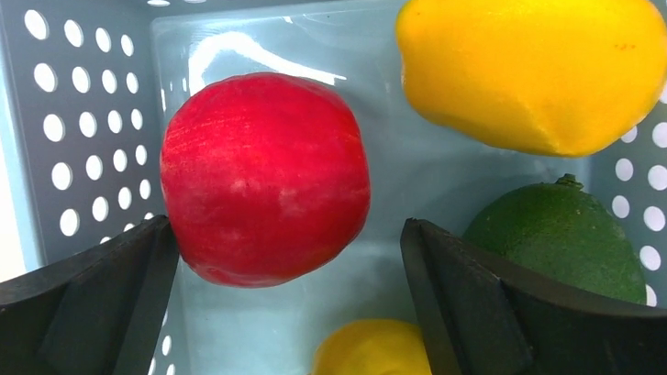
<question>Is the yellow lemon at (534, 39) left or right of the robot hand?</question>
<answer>From what I can see, right.</answer>
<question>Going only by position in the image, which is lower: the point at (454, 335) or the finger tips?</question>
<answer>The point at (454, 335) is lower in the image.</answer>
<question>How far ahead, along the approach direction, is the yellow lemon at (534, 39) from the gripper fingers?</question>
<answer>1.6 cm in the pointing direction.</answer>
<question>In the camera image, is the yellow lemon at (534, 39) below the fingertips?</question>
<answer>No.</answer>
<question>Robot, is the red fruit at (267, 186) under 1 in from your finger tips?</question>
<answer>No.</answer>
